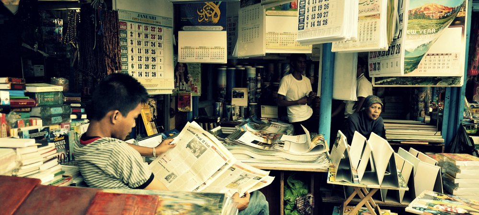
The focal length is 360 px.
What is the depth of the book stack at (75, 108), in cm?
272.1
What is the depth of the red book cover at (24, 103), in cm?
223.6
